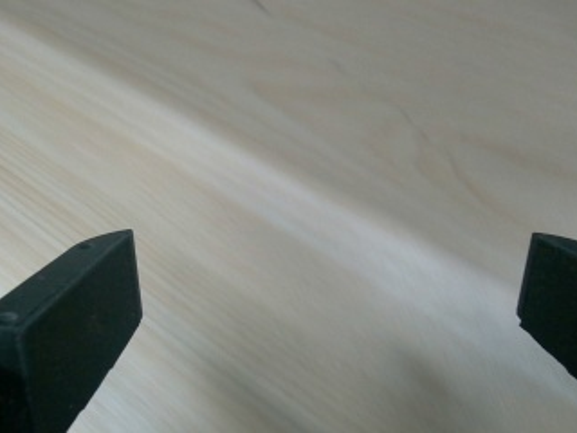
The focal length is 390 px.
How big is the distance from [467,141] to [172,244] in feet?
0.542

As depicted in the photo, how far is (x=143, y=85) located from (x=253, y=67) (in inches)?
2.73

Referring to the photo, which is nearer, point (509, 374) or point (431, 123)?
point (509, 374)

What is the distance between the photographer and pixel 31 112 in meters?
0.229

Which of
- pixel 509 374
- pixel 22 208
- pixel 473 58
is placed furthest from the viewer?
pixel 473 58

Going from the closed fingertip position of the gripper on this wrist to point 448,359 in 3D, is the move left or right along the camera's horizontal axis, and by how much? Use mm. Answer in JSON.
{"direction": "right", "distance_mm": 55}

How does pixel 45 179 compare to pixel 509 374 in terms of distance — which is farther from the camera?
pixel 45 179

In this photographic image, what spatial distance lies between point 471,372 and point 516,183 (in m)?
0.101

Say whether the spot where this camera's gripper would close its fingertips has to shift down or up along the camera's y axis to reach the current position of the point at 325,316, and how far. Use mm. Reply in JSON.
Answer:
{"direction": "down", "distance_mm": 36}

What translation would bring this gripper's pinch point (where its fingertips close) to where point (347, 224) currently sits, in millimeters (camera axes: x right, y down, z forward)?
(19, -3, 79)

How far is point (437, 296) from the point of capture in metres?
0.170

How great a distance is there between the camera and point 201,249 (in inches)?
7.16

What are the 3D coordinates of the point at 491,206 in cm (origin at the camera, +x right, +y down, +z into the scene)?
(10.0, -0.5, 19.2)

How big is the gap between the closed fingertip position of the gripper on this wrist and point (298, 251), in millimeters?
70

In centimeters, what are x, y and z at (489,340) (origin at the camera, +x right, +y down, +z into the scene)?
(8.3, 5.1, 16.1)

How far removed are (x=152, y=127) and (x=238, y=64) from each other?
0.235ft

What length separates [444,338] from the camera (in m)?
0.161

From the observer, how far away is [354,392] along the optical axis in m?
0.152

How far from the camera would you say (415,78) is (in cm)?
24.5

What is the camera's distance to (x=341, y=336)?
0.162 m

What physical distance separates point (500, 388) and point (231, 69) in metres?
0.222

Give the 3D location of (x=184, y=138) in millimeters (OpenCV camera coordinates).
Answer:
(-57, -44, 218)

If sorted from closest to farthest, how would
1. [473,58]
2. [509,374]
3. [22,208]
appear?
[509,374] → [22,208] → [473,58]

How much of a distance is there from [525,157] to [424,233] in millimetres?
76

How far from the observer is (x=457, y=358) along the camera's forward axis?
15.7cm

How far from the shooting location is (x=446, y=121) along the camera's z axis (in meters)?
0.225
